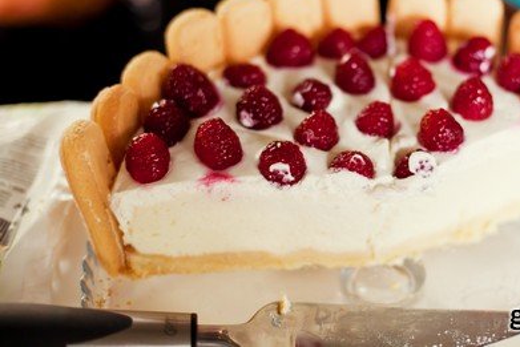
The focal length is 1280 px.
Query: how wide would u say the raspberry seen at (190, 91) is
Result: 1.7 cm.
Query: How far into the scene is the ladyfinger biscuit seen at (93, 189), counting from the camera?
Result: 52.5 cm.
